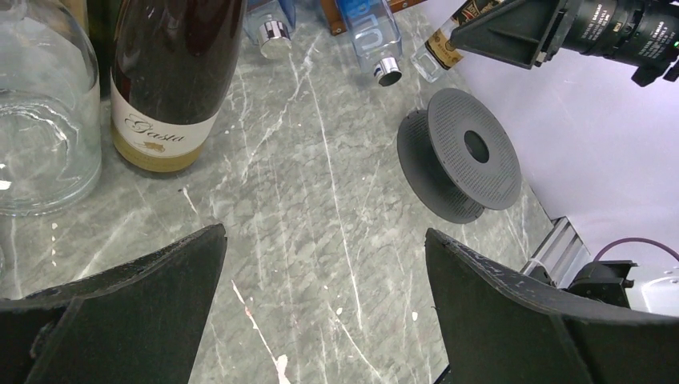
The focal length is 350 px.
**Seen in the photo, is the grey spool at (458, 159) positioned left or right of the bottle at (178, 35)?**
right

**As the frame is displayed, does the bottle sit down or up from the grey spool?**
up

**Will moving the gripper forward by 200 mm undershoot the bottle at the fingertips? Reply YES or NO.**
NO

